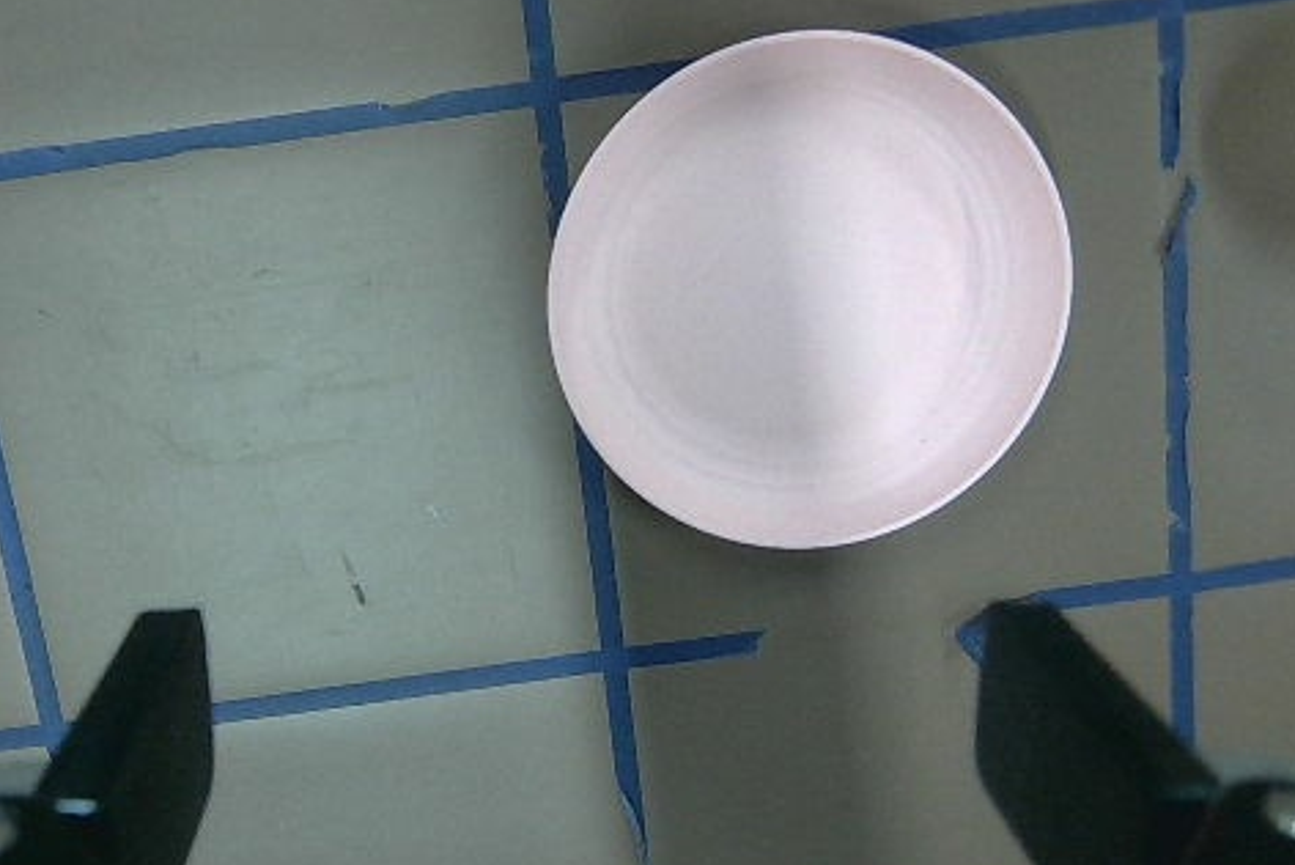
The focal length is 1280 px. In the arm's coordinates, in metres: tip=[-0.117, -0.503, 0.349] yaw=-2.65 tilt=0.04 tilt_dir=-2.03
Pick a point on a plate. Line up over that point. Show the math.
Plate: at (816, 273)
Going straight down, the gripper lands at: (522, 258)
Offset right in the image ≈ 0.115 m
Offset up in the image ≈ -0.007 m
Image right, in the arm's axes = (cos(yaw), sin(yaw)) = (cos(-2.65), sin(-2.65)) = (-0.882, -0.472)
Image up, in the arm's axes = (-sin(yaw), cos(yaw)) = (0.472, -0.882)
Move = offset right * image right + offset up * image up = 0.115 * (-0.882, -0.472) + (-0.007) * (0.472, -0.882) = (-0.105, -0.048) m
Target = tip + move = (-0.117, -0.503) + (-0.105, -0.048) = (-0.222, -0.551) m
Length of the move = sqrt((-0.105)^2 + (-0.048)^2) = 0.115 m
Already lined up (within 0.02 m)? 0.115 >= 0.02, so no
